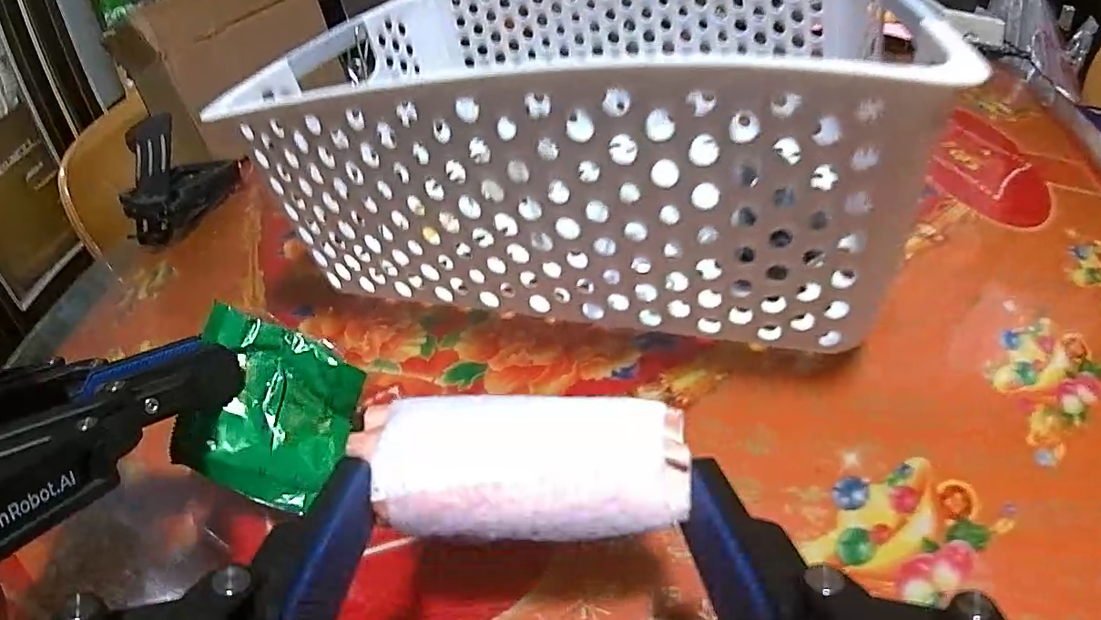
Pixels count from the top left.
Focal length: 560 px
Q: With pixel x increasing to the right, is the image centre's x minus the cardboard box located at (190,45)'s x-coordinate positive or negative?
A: positive
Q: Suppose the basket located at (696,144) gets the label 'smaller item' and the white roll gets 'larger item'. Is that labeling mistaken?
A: yes
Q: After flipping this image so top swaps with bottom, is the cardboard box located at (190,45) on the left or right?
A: left
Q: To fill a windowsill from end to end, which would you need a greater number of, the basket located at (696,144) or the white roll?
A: the white roll
